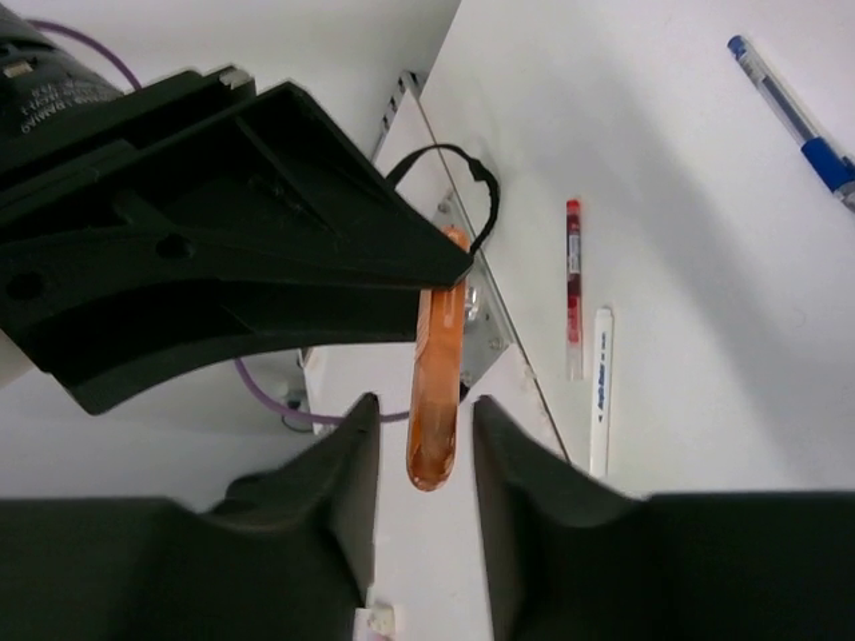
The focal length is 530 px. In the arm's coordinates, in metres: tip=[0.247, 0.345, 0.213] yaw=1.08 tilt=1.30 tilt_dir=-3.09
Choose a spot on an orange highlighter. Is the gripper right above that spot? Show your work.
Orange highlighter: at (432, 440)
Spot straight below the gripper: (830, 395)
Offset right in the image ≈ 0.016 m, ignoring height (the point only appears left of the landing spot because of the viewpoint)
Offset up in the image ≈ -0.009 m
Image right, in the arm's axes = (cos(yaw), sin(yaw)) = (cos(1.08), sin(1.08)) = (0.471, 0.882)
Image up, in the arm's axes = (-sin(yaw), cos(yaw)) = (-0.882, 0.471)
Move = offset right · image right + offset up · image up = 0.016 · (0.471, 0.882) + (-0.009) · (-0.882, 0.471) = (0.015, 0.010) m
Target = tip + move = (0.247, 0.345) + (0.015, 0.010) = (0.262, 0.355) m
Length of the move = √(0.015² + 0.010²) = 0.018 m
Lined up (within 0.02 m)? 0.018 < 0.02, so yes
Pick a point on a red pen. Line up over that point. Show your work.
Red pen: at (575, 210)
Spot straight below the gripper: (830, 395)
Offset right in the image ≈ -0.162 m
Offset up in the image ≈ 0.142 m
Image right, in the arm's axes = (cos(yaw), sin(yaw)) = (cos(1.08), sin(1.08)) = (0.471, 0.882)
Image up, in the arm's axes = (-sin(yaw), cos(yaw)) = (-0.882, 0.471)
Move = offset right · image right + offset up · image up = -0.162 · (0.471, 0.882) + 0.142 · (-0.882, 0.471) = (-0.202, -0.076) m
Target = tip + move = (0.247, 0.345) + (-0.202, -0.076) = (0.045, 0.269) m
Length of the move = √((-0.202)² + (-0.076)²) = 0.216 m
Lined up already (within 0.02 m)? 0.216 ≥ 0.02, so no
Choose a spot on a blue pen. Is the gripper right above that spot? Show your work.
Blue pen: at (832, 167)
Spot straight below the gripper: (830, 395)
Offset right in the image ≈ 0.015 m
Offset up in the image ≈ 0.109 m
Image right, in the arm's axes = (cos(yaw), sin(yaw)) = (cos(1.08), sin(1.08)) = (0.471, 0.882)
Image up, in the arm's axes = (-sin(yaw), cos(yaw)) = (-0.882, 0.471)
Move = offset right · image right + offset up · image up = 0.015 · (0.471, 0.882) + 0.109 · (-0.882, 0.471) = (-0.089, 0.065) m
Target = tip + move = (0.247, 0.345) + (-0.089, 0.065) = (0.158, 0.410) m
Length of the move = √((-0.089)² + 0.065²) = 0.110 m
Lined up (within 0.02 m)? 0.110 ≥ 0.02, so no
